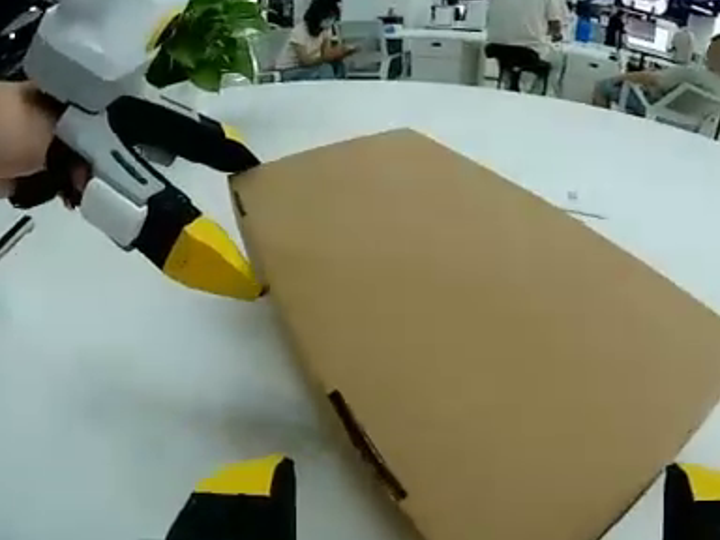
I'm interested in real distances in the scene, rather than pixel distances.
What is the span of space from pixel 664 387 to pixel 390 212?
5.63 inches

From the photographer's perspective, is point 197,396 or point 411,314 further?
point 197,396

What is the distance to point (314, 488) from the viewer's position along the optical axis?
0.182m

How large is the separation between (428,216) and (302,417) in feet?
0.436

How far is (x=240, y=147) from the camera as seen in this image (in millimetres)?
268

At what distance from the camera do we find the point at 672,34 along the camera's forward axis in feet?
6.477

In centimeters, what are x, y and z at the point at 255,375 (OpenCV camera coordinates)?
(-7.0, 6.7, 24.6)

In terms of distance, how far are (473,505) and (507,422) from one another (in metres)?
0.026

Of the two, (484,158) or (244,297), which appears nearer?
(244,297)

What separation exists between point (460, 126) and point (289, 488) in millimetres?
614

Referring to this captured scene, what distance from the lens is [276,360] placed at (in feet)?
0.832

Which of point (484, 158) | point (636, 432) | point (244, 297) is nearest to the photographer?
point (636, 432)

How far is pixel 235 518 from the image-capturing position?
7.9 centimetres

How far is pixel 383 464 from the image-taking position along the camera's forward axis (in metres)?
0.092

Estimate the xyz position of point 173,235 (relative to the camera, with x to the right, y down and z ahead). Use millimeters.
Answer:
(-78, -14, 149)

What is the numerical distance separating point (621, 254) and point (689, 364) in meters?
0.066

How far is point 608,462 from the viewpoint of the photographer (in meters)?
0.078

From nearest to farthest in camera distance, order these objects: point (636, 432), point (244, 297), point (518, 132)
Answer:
point (636, 432), point (244, 297), point (518, 132)

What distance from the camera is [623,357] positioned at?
104mm

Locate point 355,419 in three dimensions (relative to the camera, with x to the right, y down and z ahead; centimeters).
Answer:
(-0.3, 4.1, 10.4)

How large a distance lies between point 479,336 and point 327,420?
126mm

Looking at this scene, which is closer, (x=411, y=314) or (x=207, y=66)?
(x=411, y=314)

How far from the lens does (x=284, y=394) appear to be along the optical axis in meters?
0.232
